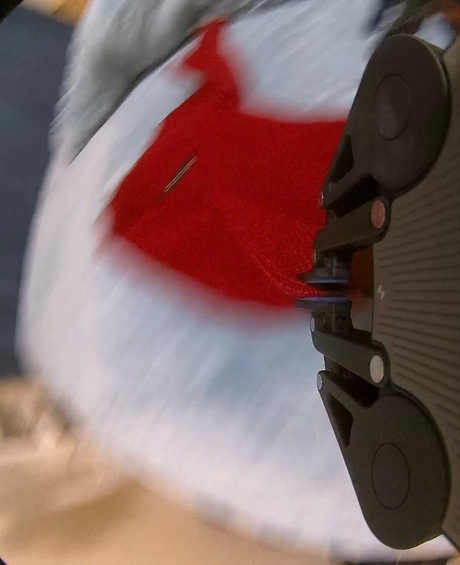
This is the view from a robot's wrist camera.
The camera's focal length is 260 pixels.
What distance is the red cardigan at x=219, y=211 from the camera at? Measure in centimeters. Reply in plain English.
It's roughly 31.6 centimeters from the lens.
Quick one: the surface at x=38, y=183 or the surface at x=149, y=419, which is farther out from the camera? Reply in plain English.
The surface at x=38, y=183 is further away.
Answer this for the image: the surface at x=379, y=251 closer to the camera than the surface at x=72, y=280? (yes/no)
Yes.
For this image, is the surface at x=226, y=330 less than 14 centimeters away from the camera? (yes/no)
No.
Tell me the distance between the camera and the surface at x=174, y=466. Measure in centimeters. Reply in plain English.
I'd estimate 36.3 centimeters.
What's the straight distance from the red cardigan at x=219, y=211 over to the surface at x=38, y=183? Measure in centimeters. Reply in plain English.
About 110.6 centimeters apart.
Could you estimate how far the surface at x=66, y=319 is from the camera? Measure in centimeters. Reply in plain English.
It's 62.4 centimeters away.
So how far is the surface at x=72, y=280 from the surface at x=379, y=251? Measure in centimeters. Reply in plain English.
Approximately 73.8 centimeters.
